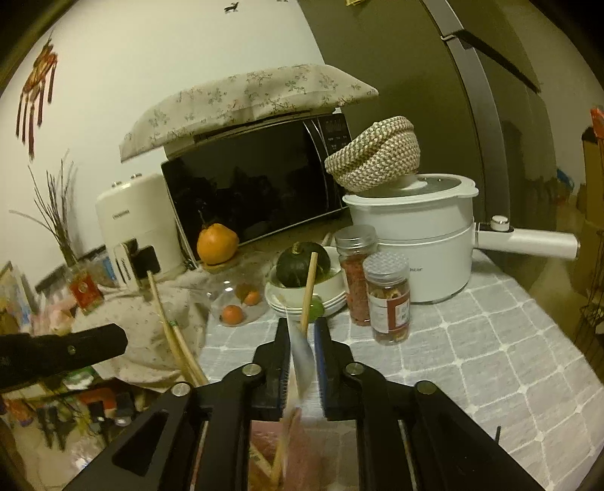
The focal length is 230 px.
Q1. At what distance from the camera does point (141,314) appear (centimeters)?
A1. approximately 46 centimeters

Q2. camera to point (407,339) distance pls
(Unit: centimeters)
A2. approximately 29 centimeters

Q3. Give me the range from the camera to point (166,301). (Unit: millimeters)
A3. approximately 483 millimeters

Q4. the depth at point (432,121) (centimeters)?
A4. approximately 43 centimeters

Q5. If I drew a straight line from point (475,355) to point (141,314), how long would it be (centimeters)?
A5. approximately 66 centimeters

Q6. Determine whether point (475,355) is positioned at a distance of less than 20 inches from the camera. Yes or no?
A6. yes

